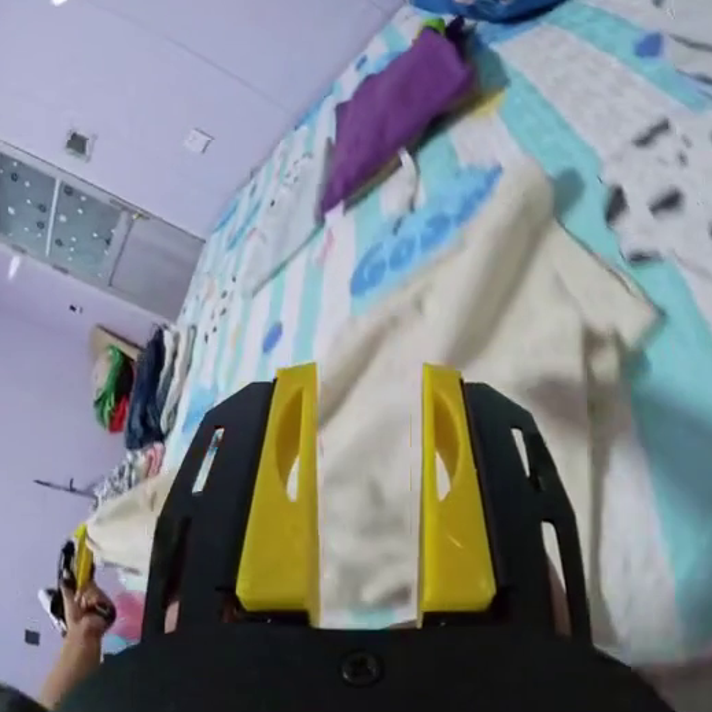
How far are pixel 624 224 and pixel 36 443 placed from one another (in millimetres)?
3128

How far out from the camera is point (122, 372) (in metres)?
2.423

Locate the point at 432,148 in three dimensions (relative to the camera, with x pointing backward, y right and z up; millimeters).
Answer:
(-443, 95, 262)

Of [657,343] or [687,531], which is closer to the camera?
[687,531]

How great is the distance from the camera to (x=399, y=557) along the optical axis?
0.225 metres

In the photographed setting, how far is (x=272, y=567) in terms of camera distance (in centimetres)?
6.3

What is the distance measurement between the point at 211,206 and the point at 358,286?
1492 millimetres

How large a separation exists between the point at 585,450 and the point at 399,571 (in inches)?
5.39

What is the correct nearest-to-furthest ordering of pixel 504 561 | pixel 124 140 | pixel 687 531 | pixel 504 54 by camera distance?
pixel 504 561 → pixel 687 531 → pixel 504 54 → pixel 124 140

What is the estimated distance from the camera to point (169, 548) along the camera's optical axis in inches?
2.62

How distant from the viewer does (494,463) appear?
0.081 meters

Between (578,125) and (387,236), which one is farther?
(387,236)

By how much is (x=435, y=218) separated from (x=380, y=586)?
13.31 inches

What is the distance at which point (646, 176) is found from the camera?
0.205 m

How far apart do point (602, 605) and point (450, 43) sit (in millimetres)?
575

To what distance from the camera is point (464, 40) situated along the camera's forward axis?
0.498 metres

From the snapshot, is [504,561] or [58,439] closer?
[504,561]

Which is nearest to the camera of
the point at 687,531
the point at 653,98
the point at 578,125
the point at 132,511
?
the point at 687,531

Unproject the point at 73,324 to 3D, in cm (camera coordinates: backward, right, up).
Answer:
(-241.8, -209.3, 25.0)

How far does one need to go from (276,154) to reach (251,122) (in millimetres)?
182

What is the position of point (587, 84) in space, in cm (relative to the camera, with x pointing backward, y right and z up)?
(-27.2, 21.6, 25.9)

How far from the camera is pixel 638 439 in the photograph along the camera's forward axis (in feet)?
0.499

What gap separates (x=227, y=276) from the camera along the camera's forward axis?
105.2 cm
